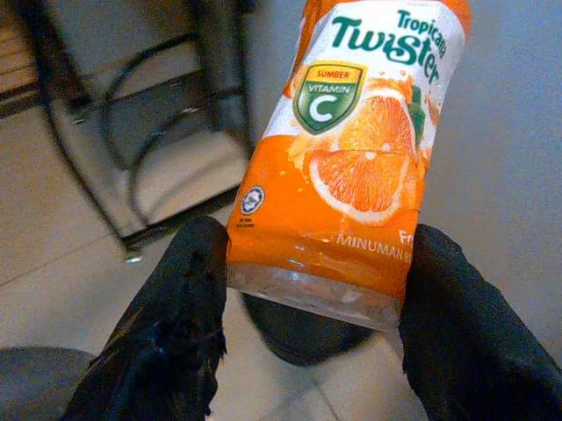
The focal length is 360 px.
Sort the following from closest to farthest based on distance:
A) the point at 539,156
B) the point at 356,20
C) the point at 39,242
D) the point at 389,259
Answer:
the point at 389,259
the point at 356,20
the point at 539,156
the point at 39,242

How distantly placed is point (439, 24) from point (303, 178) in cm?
6.1

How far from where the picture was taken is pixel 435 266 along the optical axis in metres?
0.075

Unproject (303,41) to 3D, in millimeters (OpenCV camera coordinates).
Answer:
(7, -54, 116)

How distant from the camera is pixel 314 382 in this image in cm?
71.4

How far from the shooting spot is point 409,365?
8.1 cm

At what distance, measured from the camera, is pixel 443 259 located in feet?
0.248

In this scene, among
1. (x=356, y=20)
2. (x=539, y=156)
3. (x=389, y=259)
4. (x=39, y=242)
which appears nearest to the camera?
(x=389, y=259)

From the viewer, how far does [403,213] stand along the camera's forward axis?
0.274ft

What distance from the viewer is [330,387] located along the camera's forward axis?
70.7 centimetres

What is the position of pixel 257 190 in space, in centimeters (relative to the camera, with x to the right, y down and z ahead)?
(-0.6, -0.4, 9.3)

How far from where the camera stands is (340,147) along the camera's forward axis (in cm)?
9.0

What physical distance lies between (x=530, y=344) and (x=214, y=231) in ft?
0.223

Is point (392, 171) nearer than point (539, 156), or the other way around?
point (392, 171)

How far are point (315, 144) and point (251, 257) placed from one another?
3.3 cm

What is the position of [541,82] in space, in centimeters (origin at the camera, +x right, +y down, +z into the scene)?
(21.3, -10.2, 29.0)

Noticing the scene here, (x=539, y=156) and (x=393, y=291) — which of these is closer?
(x=393, y=291)

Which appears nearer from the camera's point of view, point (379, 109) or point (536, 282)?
point (379, 109)

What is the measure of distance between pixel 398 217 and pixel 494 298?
0.084 feet

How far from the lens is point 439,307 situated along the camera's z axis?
0.071 metres

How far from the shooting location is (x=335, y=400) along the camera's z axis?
0.695 meters

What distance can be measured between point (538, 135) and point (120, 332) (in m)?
0.371

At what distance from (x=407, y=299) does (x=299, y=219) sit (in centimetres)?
3.1
